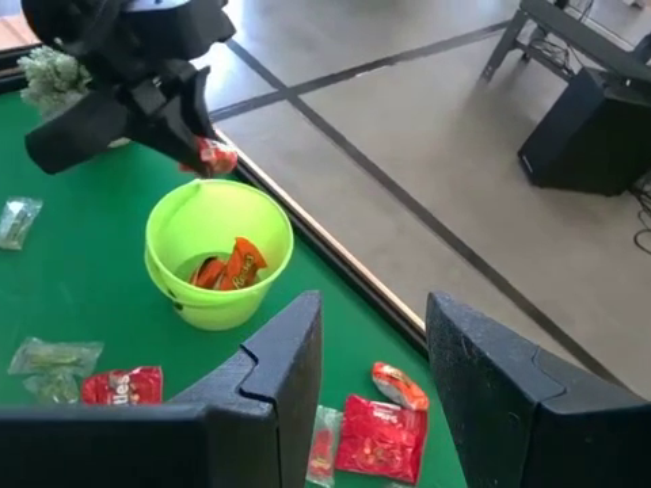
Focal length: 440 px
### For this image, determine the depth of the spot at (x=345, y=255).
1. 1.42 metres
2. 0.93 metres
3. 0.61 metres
3

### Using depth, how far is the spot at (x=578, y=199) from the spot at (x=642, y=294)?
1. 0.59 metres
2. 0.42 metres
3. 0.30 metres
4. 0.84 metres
1

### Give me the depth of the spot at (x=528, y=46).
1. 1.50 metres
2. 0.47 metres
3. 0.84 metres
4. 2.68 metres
4

